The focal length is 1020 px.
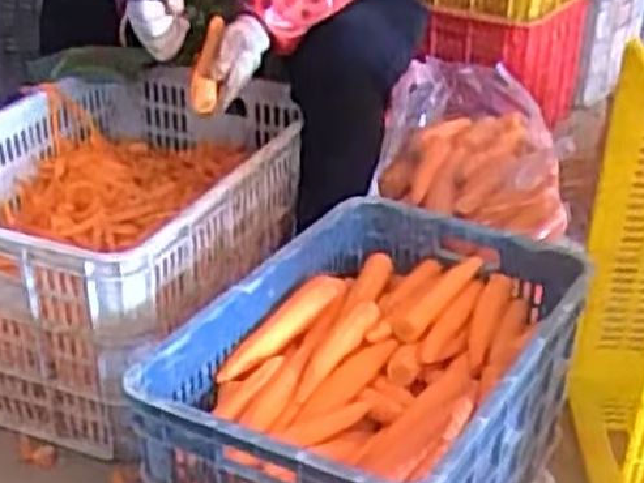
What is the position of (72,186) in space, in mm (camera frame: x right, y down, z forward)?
(-382, -83, 1600)

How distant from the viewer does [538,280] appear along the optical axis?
1406mm

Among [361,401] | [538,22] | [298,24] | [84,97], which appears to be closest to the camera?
[361,401]

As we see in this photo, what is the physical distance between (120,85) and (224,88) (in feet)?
0.944

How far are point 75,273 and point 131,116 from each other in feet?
2.084

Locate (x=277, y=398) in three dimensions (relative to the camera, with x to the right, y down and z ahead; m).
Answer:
(-0.052, 0.185, 1.192)

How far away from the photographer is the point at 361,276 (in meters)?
1.395

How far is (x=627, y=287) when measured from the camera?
4.726ft

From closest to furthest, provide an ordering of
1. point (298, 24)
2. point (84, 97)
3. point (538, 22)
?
point (298, 24), point (84, 97), point (538, 22)

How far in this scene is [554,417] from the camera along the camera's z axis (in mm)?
1351

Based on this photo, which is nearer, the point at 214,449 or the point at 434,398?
the point at 214,449

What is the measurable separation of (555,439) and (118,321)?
0.610 meters

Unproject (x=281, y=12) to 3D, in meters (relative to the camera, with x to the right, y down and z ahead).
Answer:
(-0.058, -0.330, 1.524)

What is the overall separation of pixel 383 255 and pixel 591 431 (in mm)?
392

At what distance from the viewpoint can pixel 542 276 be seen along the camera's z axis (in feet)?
4.608

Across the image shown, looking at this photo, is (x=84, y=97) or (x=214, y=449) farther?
(x=84, y=97)

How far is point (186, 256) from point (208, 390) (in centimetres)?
21.9

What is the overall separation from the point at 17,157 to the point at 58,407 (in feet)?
1.389

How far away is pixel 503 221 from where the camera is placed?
1587 mm

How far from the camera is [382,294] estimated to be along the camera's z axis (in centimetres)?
137.6

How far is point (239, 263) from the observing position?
1503mm

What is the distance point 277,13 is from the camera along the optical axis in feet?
4.917
